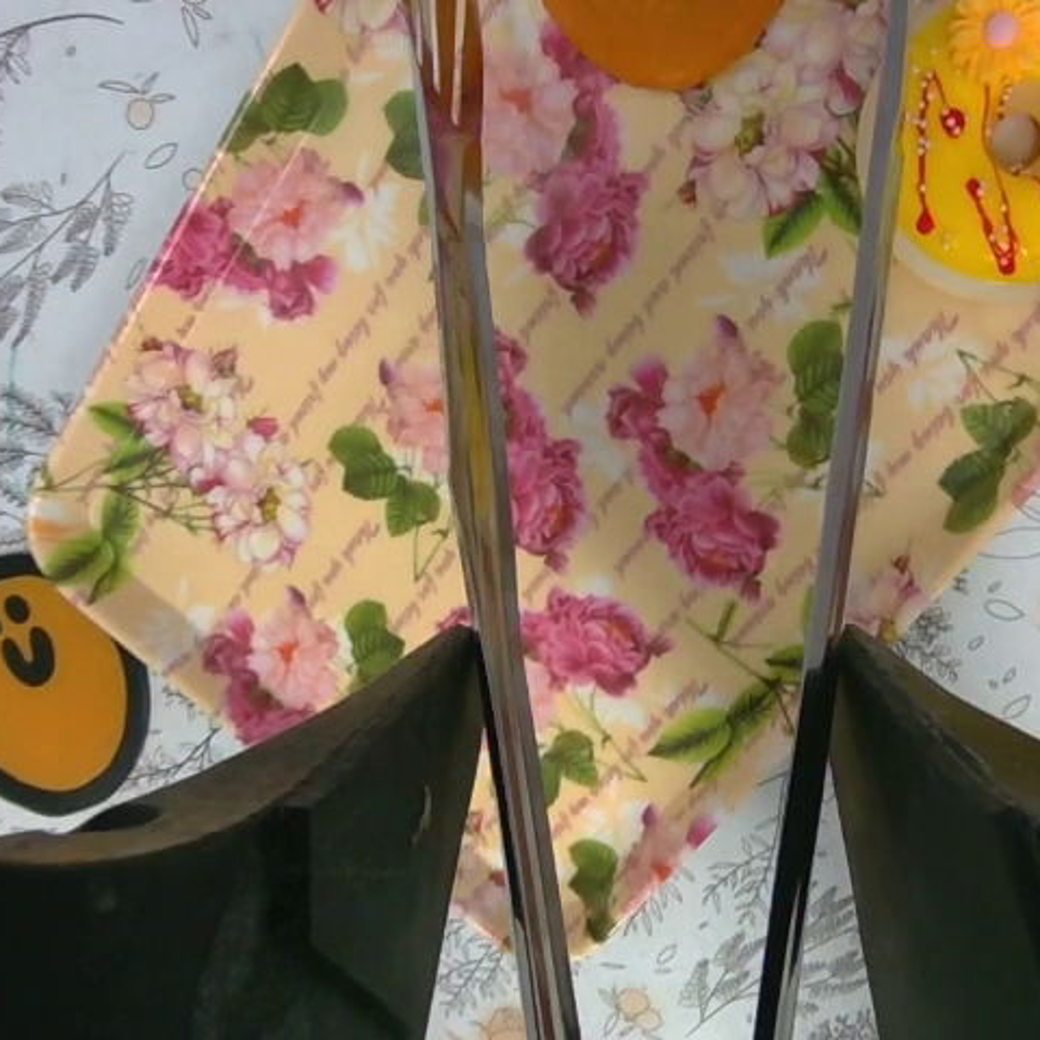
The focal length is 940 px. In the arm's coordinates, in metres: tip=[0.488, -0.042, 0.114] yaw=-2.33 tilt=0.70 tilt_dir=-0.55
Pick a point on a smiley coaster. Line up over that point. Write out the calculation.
Smiley coaster: pixel (33, 674)
Where the gripper would land: (722, 525)
Gap right in the image ≈ -0.224 m
Gap up in the image ≈ -0.057 m
Image right, in the arm's axes = (cos(yaw), sin(yaw)) = (cos(-2.33), sin(-2.33)) = (-0.688, -0.725)
Image up, in the arm's axes = (-sin(yaw), cos(yaw)) = (0.725, -0.688)
Move = gap right · image right + gap up · image up = -0.224 · (-0.688, -0.725) + (-0.057) · (0.725, -0.688) = (0.113, 0.202) m
New position = tip + move = (0.488, -0.042) + (0.113, 0.202) = (0.601, 0.160) m
Distance to move = √(0.113² + 0.202²) = 0.231 m
Lined up to begin with (within 0.02 m)? 0.231 ≥ 0.02, so no
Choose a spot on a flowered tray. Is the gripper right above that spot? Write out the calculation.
Flowered tray: pixel (685, 456)
Where the gripper would land: (722, 525)
Gap right in the image ≈ -0.010 m
Gap up in the image ≈ 0.018 m
Image right, in the arm's axes = (cos(yaw), sin(yaw)) = (cos(-2.33), sin(-2.33)) = (-0.688, -0.725)
Image up, in the arm's axes = (-sin(yaw), cos(yaw)) = (0.725, -0.688)
Move = gap right · image right + gap up · image up = -0.010 · (-0.688, -0.725) + 0.018 · (0.725, -0.688) = (0.020, -0.005) m
New position = tip + move = (0.488, -0.042) + (0.020, -0.005) = (0.508, -0.047) m
Distance to move = √(0.020² + (-0.005)²) = 0.021 m
Lined up (within 0.02 m)? 0.021 ≥ 0.02, so no
